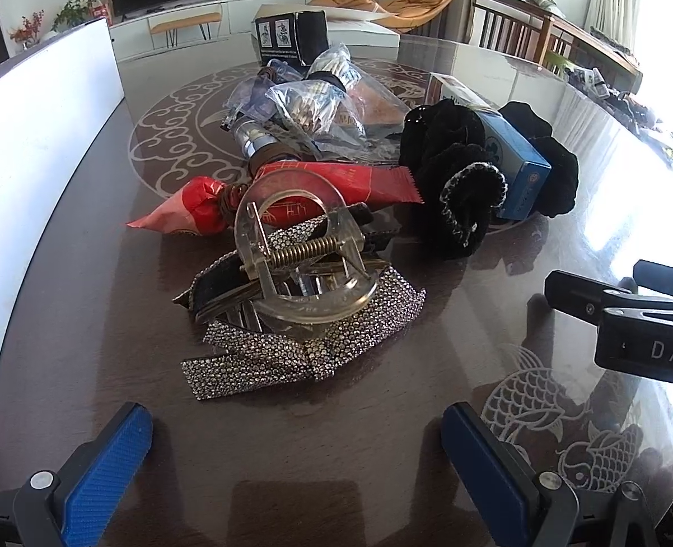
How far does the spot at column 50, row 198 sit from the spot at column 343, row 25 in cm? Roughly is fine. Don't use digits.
Forty-seven centimetres.
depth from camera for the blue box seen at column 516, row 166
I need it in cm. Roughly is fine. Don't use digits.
Sixteen centimetres.
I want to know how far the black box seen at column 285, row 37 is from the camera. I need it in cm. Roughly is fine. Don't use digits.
Twenty-eight centimetres.
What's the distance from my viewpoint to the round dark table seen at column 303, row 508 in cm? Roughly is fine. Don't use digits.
Nine centimetres.
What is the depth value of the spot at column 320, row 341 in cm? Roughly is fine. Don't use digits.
Eleven centimetres.
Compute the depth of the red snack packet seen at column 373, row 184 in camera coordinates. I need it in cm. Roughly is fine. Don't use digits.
Twelve centimetres.
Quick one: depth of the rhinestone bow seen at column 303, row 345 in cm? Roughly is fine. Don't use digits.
Ten centimetres.
